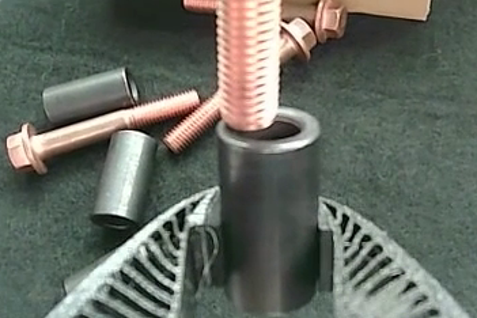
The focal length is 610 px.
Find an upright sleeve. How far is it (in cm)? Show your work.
Position in the image: (271, 224)
Opposite edges: (264, 314), (267, 129)
Apparent span = √((267 - 264)² + (314 - 129)²) = 185 px
Physical span ≈ 3.7 cm
Depth = focal length · physical span / apparent span = 610 · 3.7 / 185 = 12.2 cm
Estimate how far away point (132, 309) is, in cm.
9.4
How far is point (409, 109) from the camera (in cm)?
24.6
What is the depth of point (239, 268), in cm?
12.0
